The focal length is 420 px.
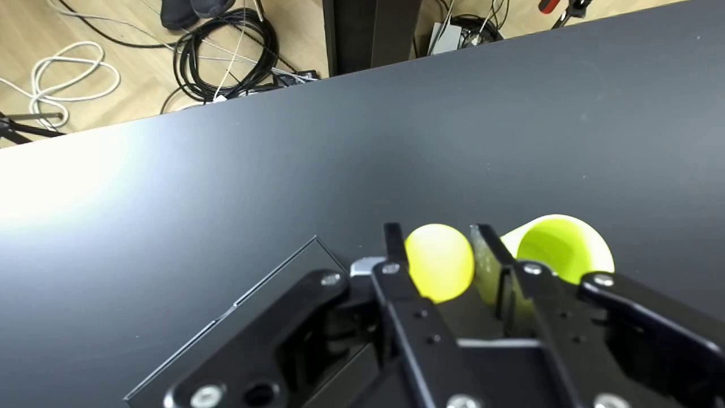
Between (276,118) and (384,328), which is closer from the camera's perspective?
(384,328)

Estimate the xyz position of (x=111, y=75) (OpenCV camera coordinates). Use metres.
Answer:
(-0.768, -0.396, 1.263)

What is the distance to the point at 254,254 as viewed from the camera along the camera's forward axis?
0.429 metres

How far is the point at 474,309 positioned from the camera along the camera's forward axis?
42.3 cm

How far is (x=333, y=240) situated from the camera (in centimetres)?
43.6

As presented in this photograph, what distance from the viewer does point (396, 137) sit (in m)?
0.465

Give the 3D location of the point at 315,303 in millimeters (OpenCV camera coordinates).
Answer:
(-13, 25, 108)

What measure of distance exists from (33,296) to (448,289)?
0.441 meters

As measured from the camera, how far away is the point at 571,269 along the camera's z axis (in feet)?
1.267

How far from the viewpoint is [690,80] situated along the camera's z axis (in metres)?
0.495

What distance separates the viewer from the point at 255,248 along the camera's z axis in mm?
430

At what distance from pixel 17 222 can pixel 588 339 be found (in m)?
0.527

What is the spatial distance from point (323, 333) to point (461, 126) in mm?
397

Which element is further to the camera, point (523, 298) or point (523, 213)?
point (523, 213)

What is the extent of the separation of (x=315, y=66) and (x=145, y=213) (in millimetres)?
980

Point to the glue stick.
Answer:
(439, 261)

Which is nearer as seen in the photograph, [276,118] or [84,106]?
[276,118]

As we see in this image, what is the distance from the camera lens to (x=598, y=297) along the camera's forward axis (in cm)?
11.6
